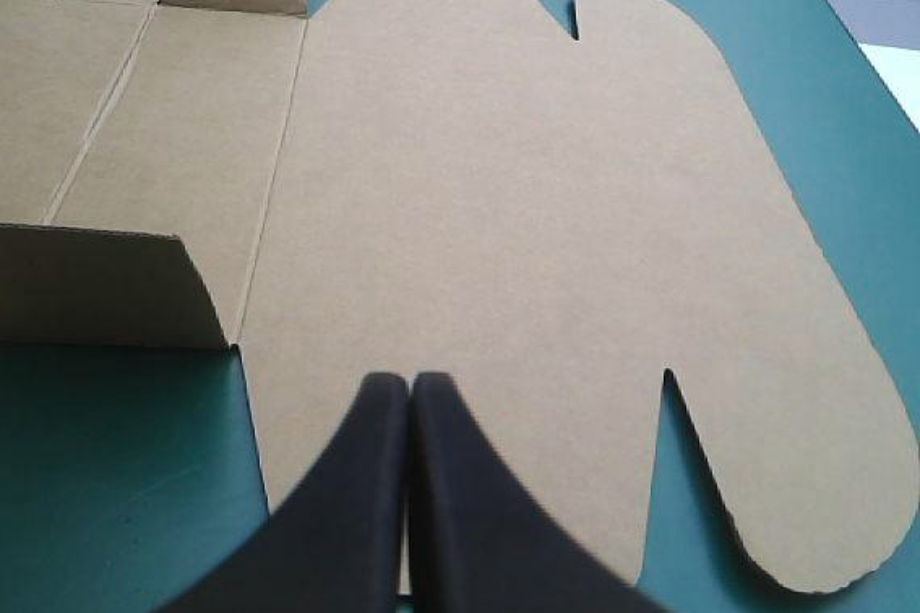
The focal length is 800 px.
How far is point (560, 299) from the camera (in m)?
0.373
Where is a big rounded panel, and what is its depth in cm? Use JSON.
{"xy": [563, 192], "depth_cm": 42.9}
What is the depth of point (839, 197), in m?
0.450
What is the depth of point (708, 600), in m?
0.279
